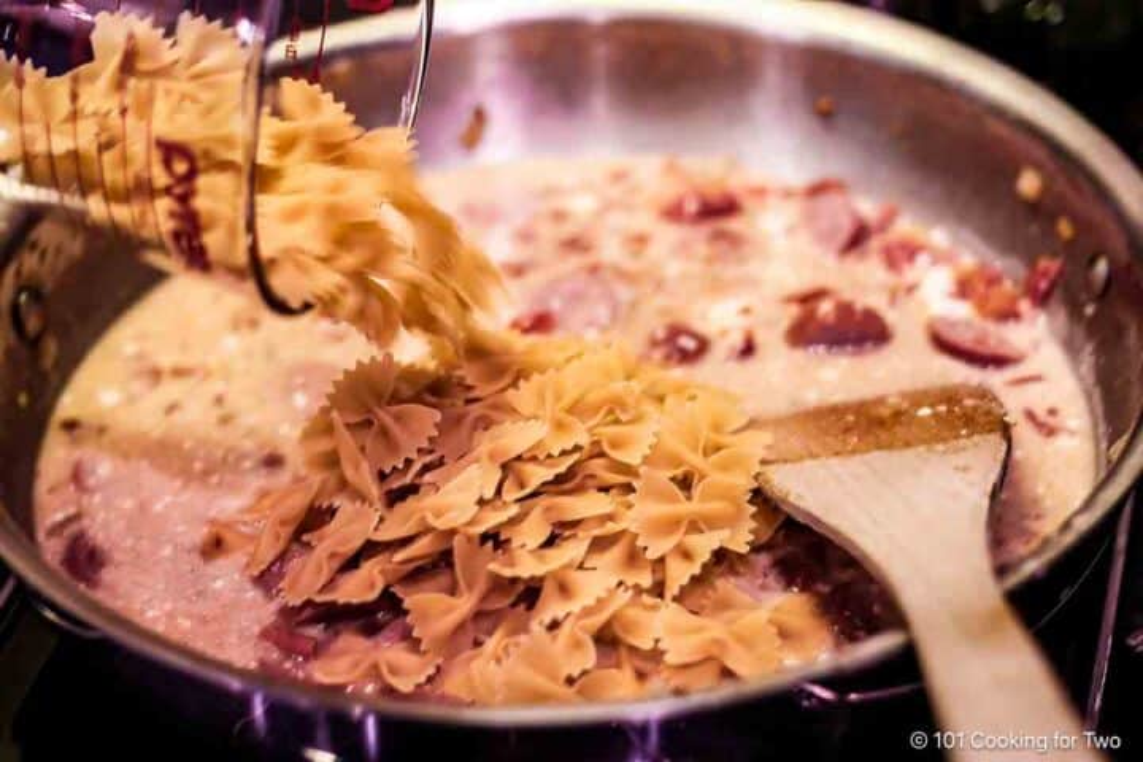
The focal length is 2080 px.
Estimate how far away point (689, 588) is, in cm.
55.9
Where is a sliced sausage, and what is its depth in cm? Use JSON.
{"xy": [837, 327], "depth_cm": 66.3}
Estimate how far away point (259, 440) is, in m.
0.642
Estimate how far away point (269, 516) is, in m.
0.591
